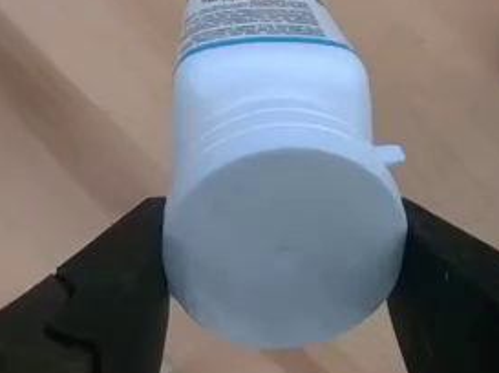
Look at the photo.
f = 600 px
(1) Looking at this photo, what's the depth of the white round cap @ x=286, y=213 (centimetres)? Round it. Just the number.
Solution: 9
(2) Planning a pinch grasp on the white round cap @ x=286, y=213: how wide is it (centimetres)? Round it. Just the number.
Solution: 4
